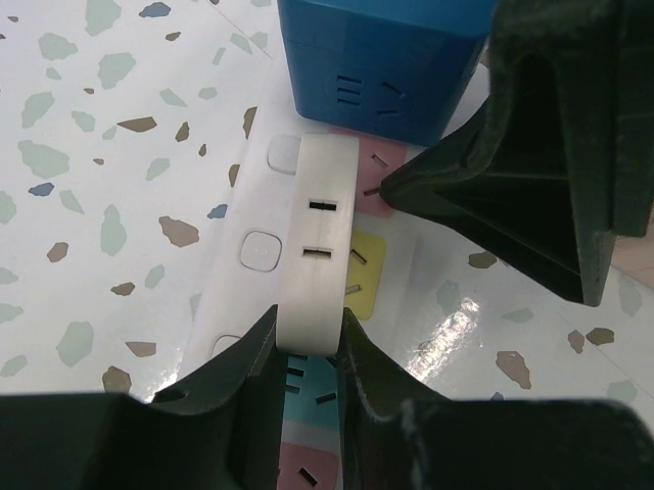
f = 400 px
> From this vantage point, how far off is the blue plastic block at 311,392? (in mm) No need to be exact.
152
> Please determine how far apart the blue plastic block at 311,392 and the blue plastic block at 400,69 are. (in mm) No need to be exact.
117
